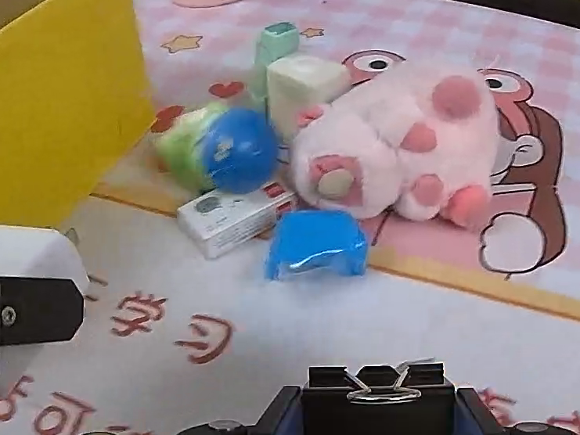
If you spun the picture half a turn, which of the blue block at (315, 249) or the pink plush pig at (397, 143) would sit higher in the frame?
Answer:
the blue block
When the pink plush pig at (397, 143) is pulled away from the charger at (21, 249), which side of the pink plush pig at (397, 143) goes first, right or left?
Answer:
right
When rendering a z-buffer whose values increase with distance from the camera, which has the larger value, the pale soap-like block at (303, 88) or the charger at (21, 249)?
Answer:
the pale soap-like block
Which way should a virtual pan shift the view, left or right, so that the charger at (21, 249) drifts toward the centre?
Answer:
left
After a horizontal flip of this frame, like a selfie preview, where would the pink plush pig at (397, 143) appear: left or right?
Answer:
left
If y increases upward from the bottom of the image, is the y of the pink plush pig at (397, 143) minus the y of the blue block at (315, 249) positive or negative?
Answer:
positive
